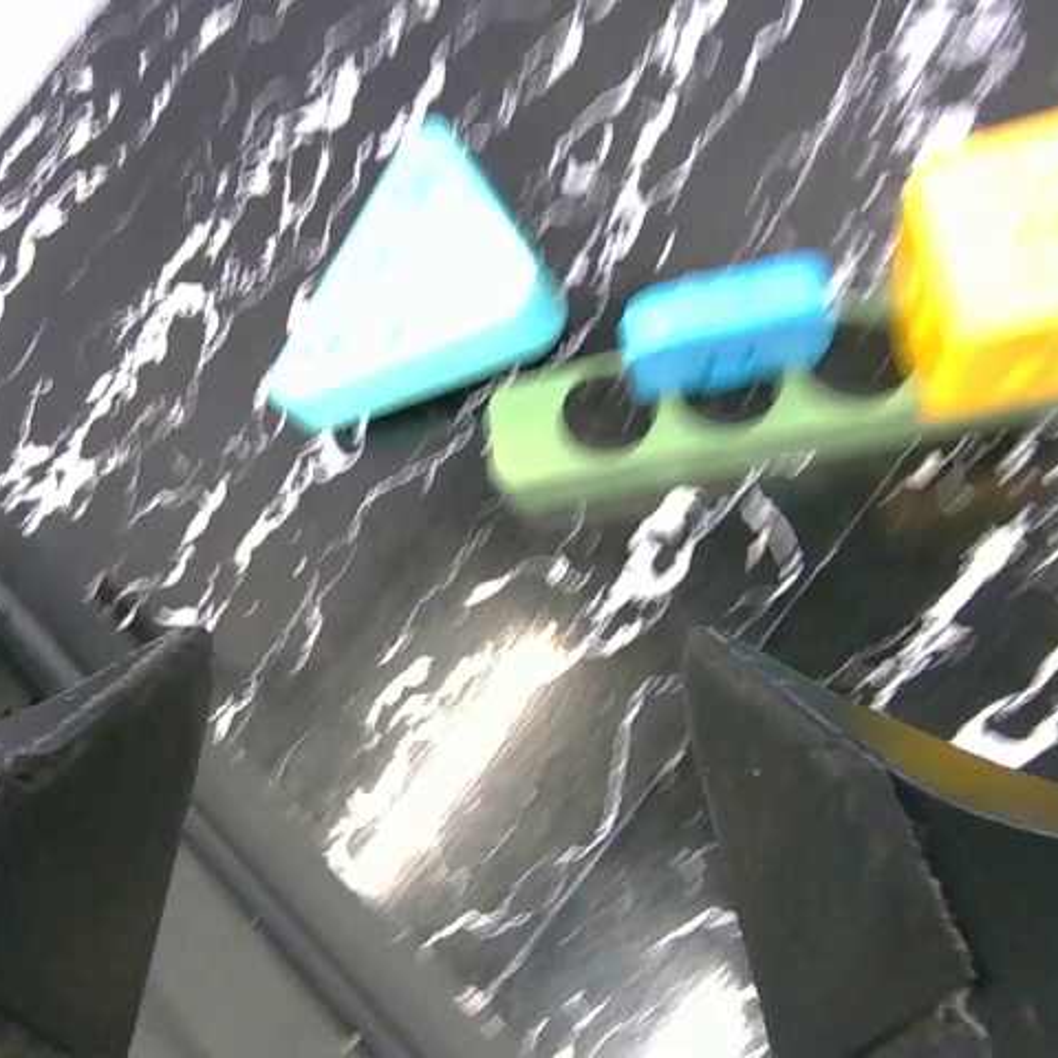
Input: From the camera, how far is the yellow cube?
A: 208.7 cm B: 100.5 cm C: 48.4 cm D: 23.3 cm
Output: D
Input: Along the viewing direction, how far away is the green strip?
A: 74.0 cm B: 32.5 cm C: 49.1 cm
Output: B
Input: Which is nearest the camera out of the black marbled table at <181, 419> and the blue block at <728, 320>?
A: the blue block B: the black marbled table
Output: A
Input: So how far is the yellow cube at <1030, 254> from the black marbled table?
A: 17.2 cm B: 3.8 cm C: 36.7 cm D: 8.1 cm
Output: C
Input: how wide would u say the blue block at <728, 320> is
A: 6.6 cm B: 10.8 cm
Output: A
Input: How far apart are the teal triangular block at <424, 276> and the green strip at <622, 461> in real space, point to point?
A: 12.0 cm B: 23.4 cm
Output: A
